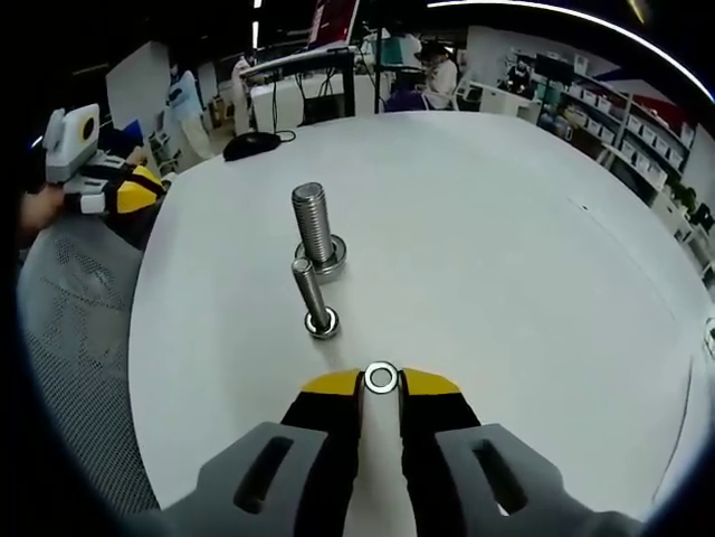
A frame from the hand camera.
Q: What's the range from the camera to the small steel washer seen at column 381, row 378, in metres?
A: 0.118 metres
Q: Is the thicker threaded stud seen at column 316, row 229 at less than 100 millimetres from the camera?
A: No
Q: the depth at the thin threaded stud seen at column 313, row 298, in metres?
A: 0.109 metres
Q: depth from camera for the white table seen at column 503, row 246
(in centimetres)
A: 18.6 centimetres
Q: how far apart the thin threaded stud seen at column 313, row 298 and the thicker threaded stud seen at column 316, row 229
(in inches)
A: 1.8 inches
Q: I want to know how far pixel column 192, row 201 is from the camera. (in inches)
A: 10.0 inches
